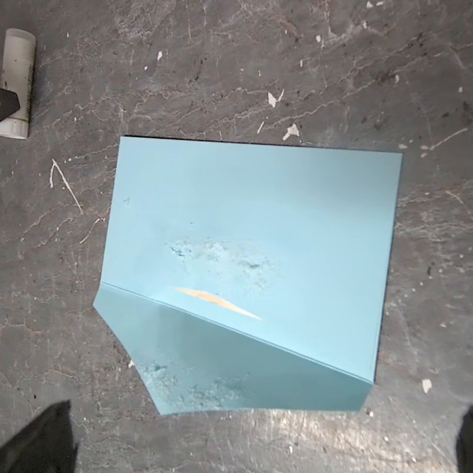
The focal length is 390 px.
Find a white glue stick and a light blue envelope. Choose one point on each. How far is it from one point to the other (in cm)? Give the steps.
White glue stick: pixel (18, 57), depth ~ 37.9 cm
Light blue envelope: pixel (239, 302), depth ~ 24.1 cm
Offset across the image ~ 29.2 cm
Depth offset = 37.9 - 24.1 = 13.8 cm
Straight-line distance = sqrt(offset across the image**2 + depth offset**2) = sqrt(29.2**2 + 13.8**2) = 32.3 cm
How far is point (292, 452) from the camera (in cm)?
21.9
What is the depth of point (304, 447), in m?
0.216
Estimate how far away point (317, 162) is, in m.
0.221
